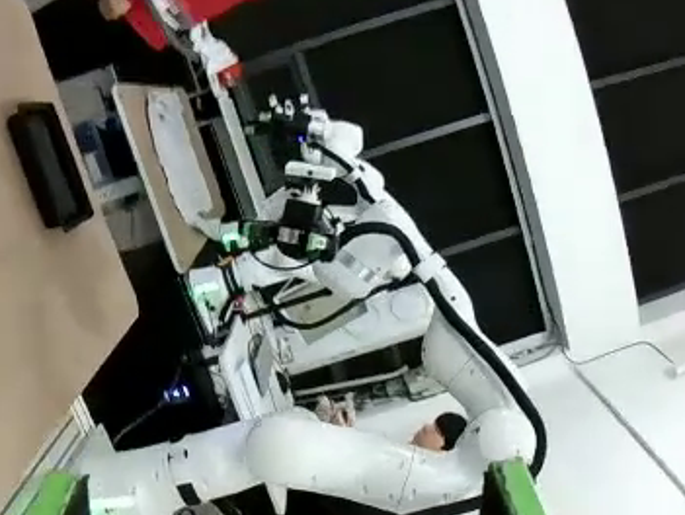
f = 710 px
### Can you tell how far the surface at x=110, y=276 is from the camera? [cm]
Roughly 110.8 centimetres.

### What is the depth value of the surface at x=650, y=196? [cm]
519.1 centimetres.

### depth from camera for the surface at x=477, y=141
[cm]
Somewhere near 512.3 centimetres.

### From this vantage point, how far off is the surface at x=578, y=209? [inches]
195.2 inches, roughly.

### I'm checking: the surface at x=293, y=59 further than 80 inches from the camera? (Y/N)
Y.

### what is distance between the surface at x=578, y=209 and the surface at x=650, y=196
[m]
0.752 metres or so.

